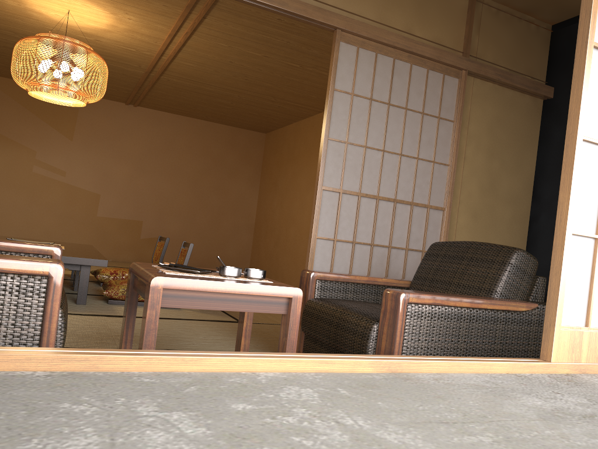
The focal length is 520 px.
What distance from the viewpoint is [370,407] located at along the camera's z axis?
96 centimetres

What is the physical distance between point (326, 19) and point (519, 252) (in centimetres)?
170

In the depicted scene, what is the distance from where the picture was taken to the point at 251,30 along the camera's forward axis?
15.3 feet

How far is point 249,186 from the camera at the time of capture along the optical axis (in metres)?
9.11

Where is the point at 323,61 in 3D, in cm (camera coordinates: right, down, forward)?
(24, -175, 523)

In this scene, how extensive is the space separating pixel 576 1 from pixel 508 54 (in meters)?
0.51

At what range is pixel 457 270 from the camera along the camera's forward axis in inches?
100

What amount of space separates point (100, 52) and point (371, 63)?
10.9 ft

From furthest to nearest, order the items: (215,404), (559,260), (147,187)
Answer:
(147,187) > (559,260) > (215,404)

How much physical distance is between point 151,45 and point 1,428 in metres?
5.33

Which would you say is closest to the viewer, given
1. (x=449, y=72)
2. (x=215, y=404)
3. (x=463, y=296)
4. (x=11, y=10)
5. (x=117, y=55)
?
(x=215, y=404)

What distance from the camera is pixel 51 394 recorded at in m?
0.83

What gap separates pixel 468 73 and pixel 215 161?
19.4 feet

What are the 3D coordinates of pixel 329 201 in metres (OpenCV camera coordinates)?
(0.22, -0.24, 3.65)

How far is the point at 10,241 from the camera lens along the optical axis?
202 centimetres

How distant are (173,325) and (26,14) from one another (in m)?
3.54

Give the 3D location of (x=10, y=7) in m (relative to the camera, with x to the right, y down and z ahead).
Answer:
(-2.69, -2.11, 4.83)

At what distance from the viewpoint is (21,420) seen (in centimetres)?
71

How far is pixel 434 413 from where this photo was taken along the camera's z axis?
98 cm

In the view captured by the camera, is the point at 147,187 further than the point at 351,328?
Yes

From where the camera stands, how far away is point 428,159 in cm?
458

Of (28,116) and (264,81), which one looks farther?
(28,116)

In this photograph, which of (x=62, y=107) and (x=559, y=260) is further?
(x=62, y=107)
